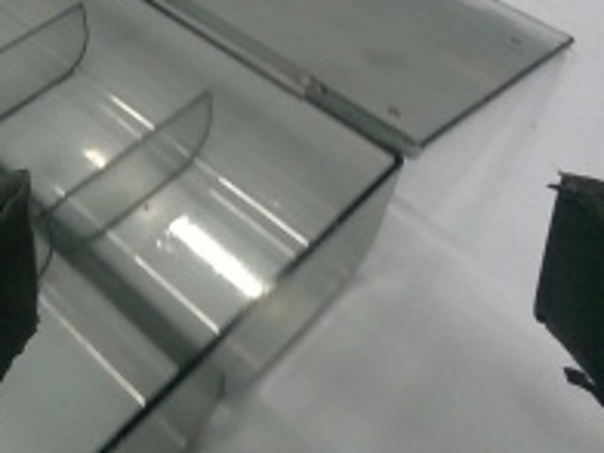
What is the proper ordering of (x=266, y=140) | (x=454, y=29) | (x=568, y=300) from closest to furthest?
(x=568, y=300) → (x=266, y=140) → (x=454, y=29)

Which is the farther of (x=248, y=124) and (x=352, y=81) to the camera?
(x=352, y=81)

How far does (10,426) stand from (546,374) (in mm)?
134

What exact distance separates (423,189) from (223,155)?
62 millimetres

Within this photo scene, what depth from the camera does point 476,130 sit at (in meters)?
0.23

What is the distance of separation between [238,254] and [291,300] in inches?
1.66

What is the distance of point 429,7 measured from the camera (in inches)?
10.30

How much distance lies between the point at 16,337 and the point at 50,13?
6.98 inches

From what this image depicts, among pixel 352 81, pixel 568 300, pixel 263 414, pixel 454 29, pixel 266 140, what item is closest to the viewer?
pixel 568 300

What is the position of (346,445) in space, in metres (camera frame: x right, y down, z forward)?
(0.010, 0.052, 0.164)

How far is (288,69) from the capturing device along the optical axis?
169 mm

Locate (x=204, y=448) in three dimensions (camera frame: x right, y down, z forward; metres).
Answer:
(-0.023, 0.052, 0.160)

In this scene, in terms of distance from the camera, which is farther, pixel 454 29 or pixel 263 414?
pixel 454 29

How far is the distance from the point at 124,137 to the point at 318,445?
4.32 inches

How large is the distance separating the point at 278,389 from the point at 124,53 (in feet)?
0.38

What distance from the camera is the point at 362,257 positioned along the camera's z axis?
0.18 meters

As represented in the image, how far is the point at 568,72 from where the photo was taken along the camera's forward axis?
24.7 centimetres

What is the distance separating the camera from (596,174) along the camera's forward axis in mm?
221

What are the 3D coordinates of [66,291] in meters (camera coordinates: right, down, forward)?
(-0.064, 0.017, 0.175)

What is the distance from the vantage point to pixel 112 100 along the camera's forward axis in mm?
216

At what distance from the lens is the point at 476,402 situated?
0.17 m

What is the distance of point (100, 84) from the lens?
21.9 cm

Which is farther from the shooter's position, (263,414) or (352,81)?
(352,81)
